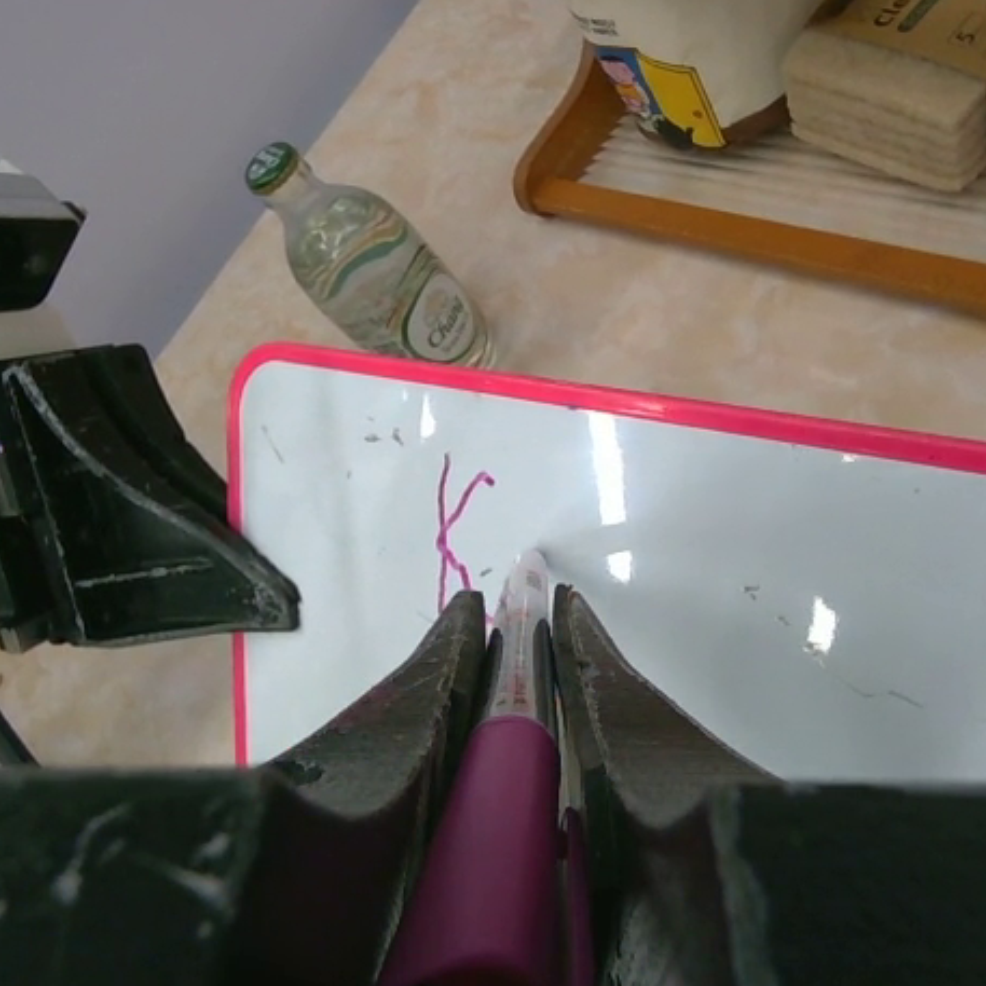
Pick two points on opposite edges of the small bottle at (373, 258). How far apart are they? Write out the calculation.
Real span ≈ 6.2 cm
Edges: (317, 307), (411, 226)
Apparent span = sqrt((411 - 317)^2 + (307 - 226)^2) = 124 px
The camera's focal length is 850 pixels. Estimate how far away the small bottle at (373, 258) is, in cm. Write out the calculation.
Depth = focal length * real span / apparent span = 850 * 6.2 / 124 = 42.5 cm
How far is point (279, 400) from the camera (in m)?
0.276
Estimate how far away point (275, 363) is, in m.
0.274
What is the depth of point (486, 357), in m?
0.493
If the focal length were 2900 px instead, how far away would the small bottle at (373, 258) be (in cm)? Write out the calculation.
Depth = focal length * real span / apparent span = 2900 * 6.2 / 124 = 145.0 cm
